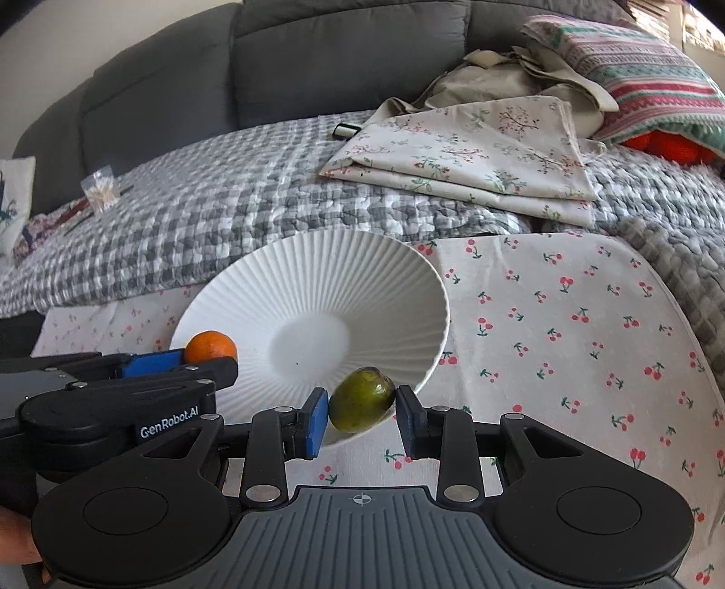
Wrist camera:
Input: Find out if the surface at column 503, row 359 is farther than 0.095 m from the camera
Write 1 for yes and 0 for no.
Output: 1
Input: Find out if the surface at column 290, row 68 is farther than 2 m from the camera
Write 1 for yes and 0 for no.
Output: 0
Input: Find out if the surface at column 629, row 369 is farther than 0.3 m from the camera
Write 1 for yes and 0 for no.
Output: 0
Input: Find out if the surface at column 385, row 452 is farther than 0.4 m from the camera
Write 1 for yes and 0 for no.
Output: 0
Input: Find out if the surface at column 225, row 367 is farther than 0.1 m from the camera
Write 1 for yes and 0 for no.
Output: 1
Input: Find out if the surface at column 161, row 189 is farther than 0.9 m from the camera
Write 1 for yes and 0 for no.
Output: 0
